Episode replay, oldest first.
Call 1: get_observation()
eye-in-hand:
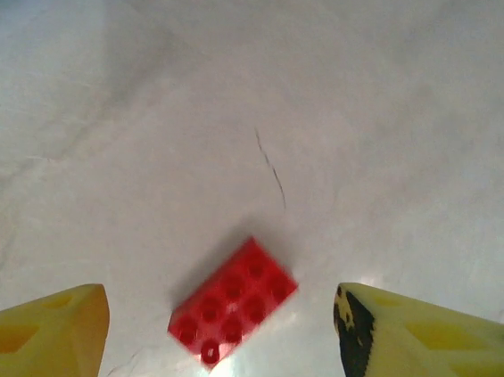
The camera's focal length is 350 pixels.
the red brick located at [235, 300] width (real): 3 cm
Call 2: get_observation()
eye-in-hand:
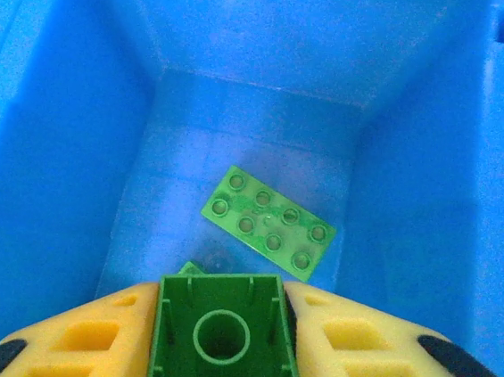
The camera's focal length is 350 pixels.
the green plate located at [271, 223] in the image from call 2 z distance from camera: 18 cm
